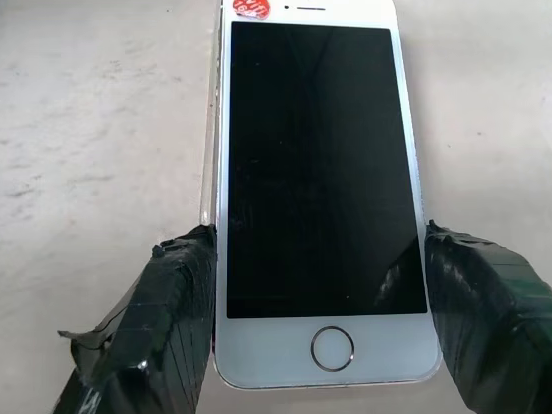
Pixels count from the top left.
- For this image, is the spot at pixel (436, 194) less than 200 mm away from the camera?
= Yes.
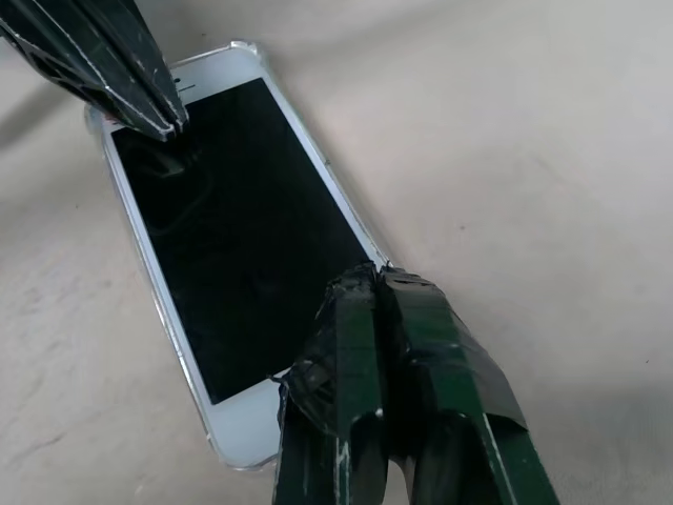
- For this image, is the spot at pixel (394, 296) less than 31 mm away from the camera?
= No.
